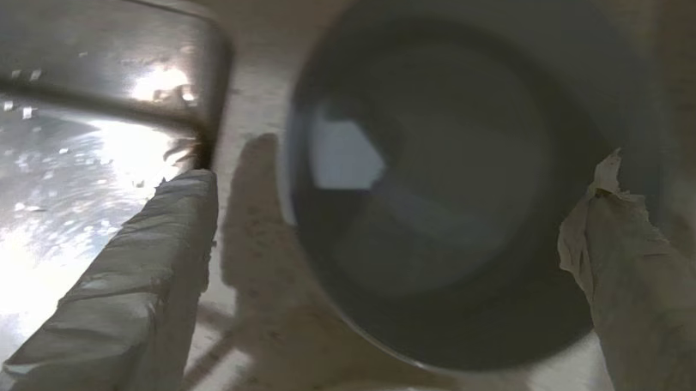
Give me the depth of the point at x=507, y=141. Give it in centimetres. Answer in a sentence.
The camera sees the point at x=507, y=141 at a depth of 21.9cm.
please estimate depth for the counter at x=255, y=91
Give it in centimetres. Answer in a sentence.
Measured from the camera, the counter at x=255, y=91 is 20.5cm away.
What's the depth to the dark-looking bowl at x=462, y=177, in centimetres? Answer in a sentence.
Along the camera's viewing axis, the dark-looking bowl at x=462, y=177 is 21.9cm out.
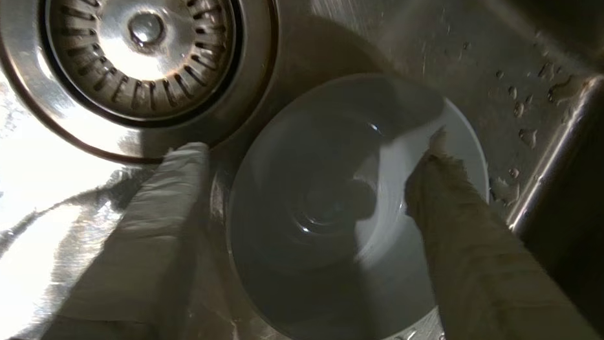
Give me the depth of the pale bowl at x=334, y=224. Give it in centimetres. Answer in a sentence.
The camera sees the pale bowl at x=334, y=224 at a depth of 23.0cm.
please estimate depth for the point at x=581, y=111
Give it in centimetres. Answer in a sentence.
Measured from the camera, the point at x=581, y=111 is 26.8cm away.
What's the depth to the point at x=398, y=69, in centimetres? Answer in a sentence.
Along the camera's viewing axis, the point at x=398, y=69 is 23.3cm out.
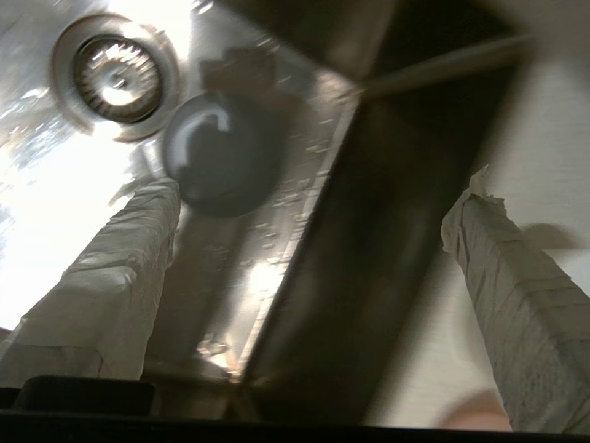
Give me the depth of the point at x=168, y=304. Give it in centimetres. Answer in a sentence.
The camera sees the point at x=168, y=304 at a depth of 42.4cm.
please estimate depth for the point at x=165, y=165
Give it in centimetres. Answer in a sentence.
Measured from the camera, the point at x=165, y=165 is 40.2cm away.
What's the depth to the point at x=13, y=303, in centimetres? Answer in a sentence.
Along the camera's viewing axis, the point at x=13, y=303 is 36.9cm out.
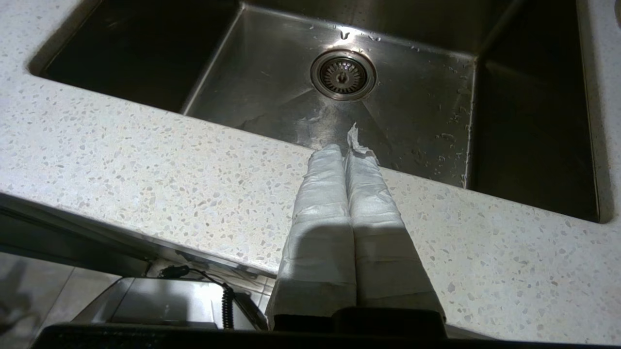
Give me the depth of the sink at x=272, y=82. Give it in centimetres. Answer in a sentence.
The camera sees the sink at x=272, y=82 at a depth of 55.9cm.
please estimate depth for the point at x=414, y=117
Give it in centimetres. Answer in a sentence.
Measured from the camera, the point at x=414, y=117 is 53.4cm away.
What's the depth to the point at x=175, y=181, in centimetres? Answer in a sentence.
Along the camera's viewing axis, the point at x=175, y=181 is 23.3cm out.
